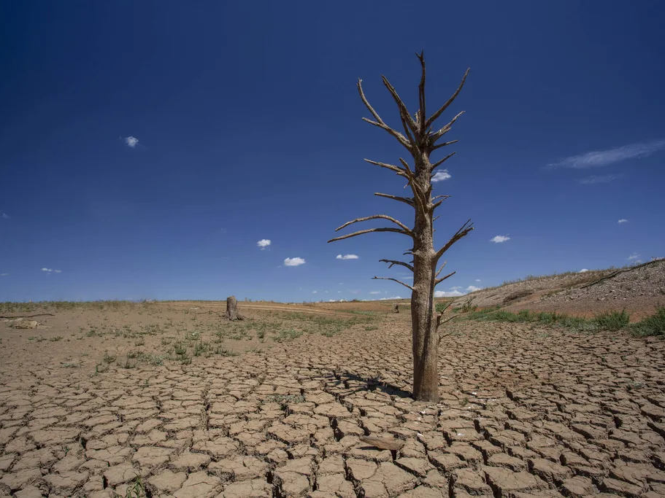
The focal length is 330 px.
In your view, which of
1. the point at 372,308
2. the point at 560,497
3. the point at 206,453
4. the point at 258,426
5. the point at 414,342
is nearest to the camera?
the point at 560,497

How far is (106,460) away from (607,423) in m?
4.77

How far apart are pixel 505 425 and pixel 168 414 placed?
3.64m

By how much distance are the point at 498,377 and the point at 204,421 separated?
4.27 metres

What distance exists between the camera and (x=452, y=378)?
518 cm

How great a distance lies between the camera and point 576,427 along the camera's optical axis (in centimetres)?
340

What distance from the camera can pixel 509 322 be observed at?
10.9 m

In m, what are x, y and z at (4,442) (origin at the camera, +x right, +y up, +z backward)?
(-3.11, -1.84, -3.01)

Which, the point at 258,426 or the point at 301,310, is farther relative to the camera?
the point at 301,310

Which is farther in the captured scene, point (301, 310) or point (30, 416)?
point (301, 310)

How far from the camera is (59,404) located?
3.87 m

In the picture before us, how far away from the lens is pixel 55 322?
9.99 meters

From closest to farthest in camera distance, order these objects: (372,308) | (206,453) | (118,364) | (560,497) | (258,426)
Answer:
(560,497) → (206,453) → (258,426) → (118,364) → (372,308)

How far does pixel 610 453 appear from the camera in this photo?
2.94 m

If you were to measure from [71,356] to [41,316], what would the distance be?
22.0 feet

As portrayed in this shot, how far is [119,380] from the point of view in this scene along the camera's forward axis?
4820 mm

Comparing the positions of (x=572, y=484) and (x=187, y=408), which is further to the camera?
(x=187, y=408)

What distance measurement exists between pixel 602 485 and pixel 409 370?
3253 millimetres

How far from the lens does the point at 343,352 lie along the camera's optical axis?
7.42 metres

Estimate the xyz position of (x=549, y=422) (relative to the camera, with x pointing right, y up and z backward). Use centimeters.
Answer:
(225, -181, -353)

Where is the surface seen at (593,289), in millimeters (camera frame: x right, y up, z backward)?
(10727, -1704, -14045)

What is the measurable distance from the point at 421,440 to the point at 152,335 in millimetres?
8171

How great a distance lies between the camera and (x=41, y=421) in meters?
3.41
